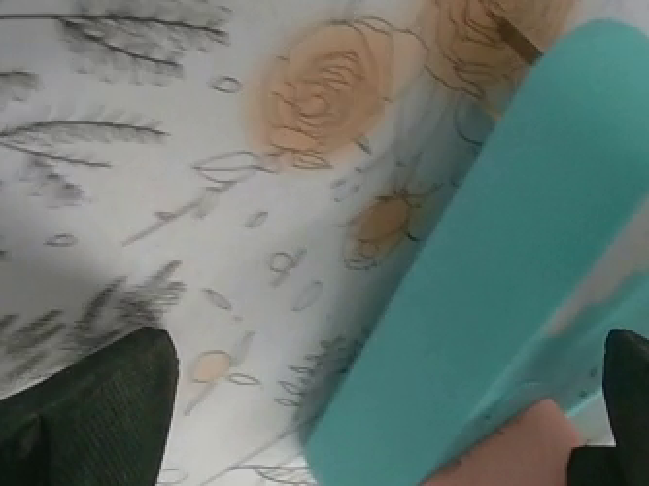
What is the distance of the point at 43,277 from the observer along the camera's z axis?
0.132 m

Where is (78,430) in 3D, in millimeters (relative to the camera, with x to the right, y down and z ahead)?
(-34, 26, 106)

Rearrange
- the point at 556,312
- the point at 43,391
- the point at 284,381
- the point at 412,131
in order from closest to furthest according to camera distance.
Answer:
the point at 43,391, the point at 556,312, the point at 412,131, the point at 284,381

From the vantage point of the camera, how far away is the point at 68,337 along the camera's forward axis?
0.142 meters

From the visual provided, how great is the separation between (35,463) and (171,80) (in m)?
0.061

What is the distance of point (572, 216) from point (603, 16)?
6.2cm

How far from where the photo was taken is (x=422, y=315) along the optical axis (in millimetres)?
156

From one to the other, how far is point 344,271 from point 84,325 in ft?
0.185

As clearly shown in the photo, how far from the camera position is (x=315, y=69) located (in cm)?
13.5

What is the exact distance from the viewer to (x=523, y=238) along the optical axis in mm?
135

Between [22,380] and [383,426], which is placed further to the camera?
[383,426]

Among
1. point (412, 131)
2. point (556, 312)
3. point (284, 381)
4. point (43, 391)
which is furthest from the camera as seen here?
point (284, 381)

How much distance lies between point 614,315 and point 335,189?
0.064 meters

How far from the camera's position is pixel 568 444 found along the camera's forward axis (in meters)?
0.163

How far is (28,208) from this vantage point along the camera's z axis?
0.124 metres

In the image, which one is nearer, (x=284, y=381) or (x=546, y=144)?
(x=546, y=144)

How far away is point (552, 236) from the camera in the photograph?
0.130 metres

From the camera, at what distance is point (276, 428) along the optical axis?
0.630 ft

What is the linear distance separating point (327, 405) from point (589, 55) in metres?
0.112

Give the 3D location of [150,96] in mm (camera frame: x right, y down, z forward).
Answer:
(-27, -23, 122)

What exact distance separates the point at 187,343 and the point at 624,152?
93 millimetres

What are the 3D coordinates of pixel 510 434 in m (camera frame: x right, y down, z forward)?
(0.041, 0.042, 0.165)
